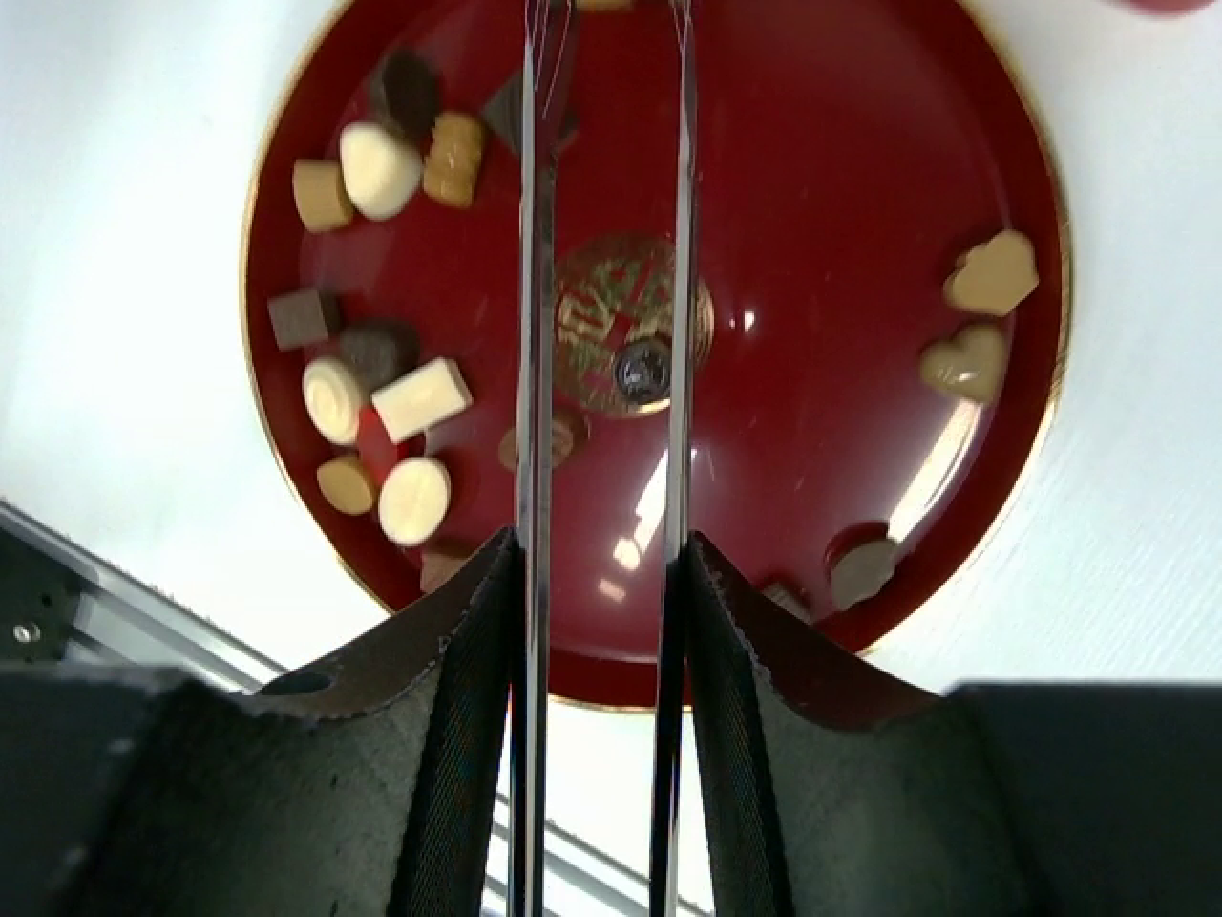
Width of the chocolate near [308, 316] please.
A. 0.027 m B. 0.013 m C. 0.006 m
A. 0.027 m
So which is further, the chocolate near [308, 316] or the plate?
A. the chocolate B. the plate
A. the chocolate
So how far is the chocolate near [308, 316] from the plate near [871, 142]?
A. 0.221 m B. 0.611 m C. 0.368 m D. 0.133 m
A. 0.221 m
